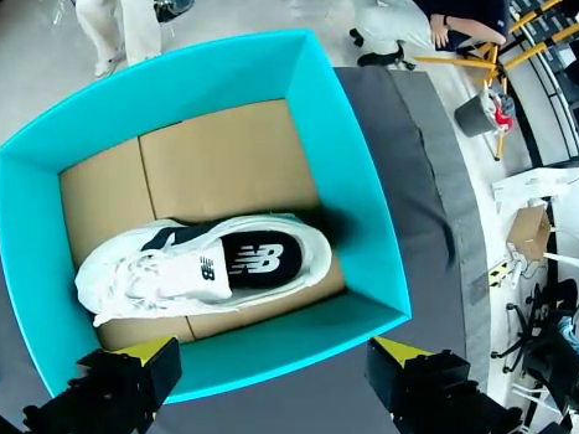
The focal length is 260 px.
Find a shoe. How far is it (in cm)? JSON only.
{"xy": [165, 268], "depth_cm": 21.8}
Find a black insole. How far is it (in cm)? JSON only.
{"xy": [262, 257], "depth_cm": 27.8}
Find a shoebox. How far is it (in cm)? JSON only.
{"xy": [221, 129], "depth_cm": 31.2}
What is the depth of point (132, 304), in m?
0.218
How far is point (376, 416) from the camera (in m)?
0.358
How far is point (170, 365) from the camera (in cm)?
9.4
